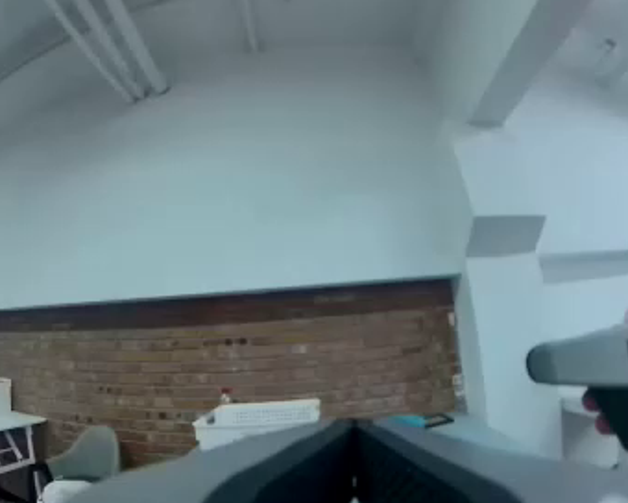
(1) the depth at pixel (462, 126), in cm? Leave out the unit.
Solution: 122.8
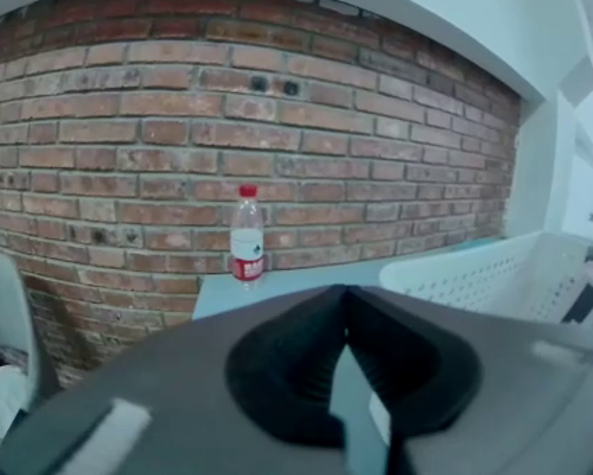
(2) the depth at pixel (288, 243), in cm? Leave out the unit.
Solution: 53.4
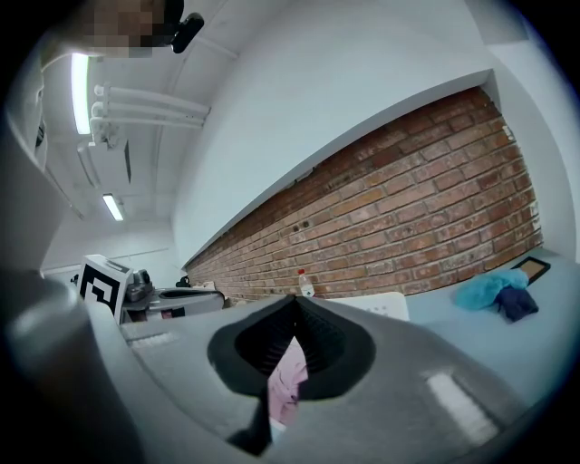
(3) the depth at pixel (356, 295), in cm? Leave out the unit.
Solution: 57.4
